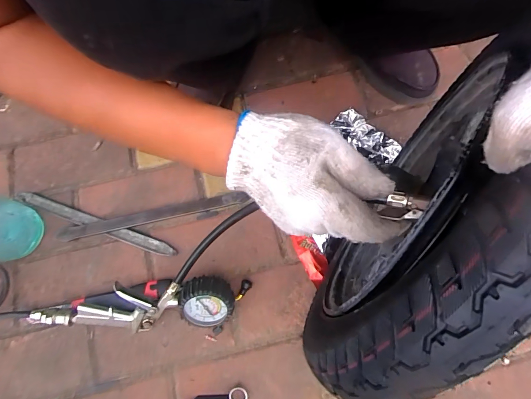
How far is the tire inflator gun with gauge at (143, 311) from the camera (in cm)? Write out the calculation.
Endpoints: (31, 311), (235, 301)
Real size ≈ 27.6 cm
Apparent size = √((235 − 31)² + (311 − 301)²) = 204 px
Focal length ≈ 330 px
Depth = focal length × real size ÷ apparent size = 330 × 27.6 ÷ 204 = 44.6 cm
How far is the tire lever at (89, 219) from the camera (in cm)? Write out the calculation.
Endpoints: (17, 194), (176, 254)
Real size ≈ 25.9 cm
Apparent size = √((176 − 17)² + (254 − 194)²) = 170 px
Depth = focal length × real size ÷ apparent size = 330 × 25.9 ÷ 170 = 50.3 cm
